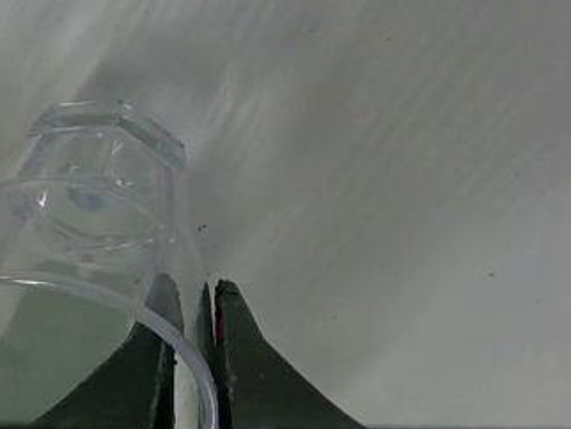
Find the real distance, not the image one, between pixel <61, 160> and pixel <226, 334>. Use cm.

about 9.1 cm

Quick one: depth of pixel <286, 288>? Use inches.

about 8.9 in

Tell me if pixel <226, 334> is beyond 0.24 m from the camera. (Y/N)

N

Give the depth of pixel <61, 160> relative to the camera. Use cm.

about 17.8 cm

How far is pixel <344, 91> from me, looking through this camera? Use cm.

about 18.8 cm

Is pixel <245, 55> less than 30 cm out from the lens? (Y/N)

Y

